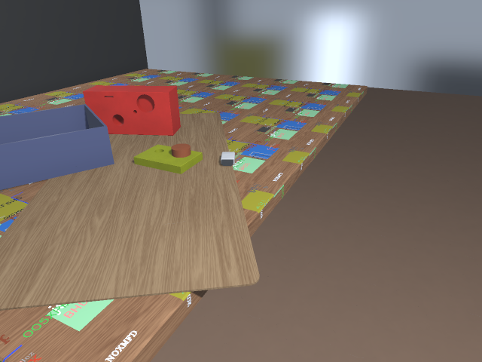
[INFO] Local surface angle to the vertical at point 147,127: 0 degrees
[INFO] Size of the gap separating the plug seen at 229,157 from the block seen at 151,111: 0.173 m
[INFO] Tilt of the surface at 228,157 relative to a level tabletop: 3 degrees
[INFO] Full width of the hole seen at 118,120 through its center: 0.027 m
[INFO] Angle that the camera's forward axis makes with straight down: 63 degrees
